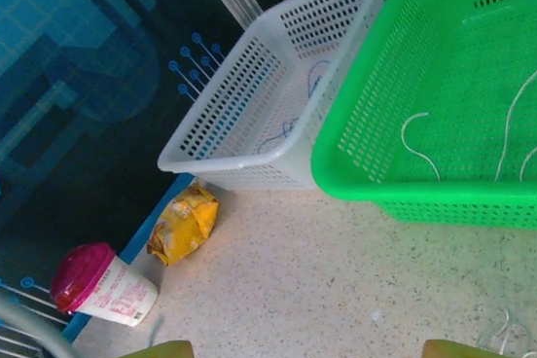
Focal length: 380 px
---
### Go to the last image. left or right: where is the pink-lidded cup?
left

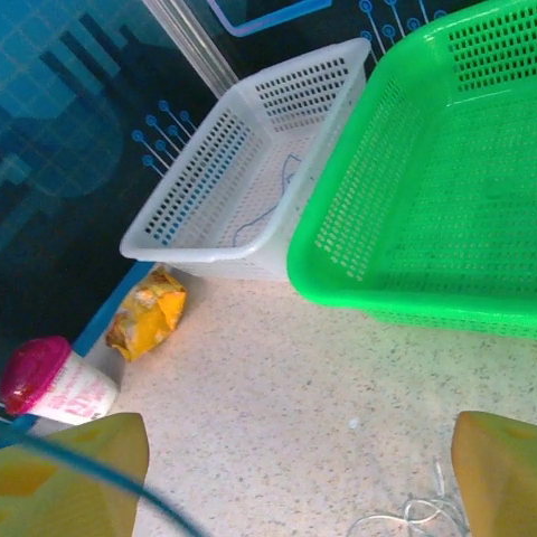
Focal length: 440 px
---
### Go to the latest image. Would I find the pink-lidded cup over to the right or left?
left

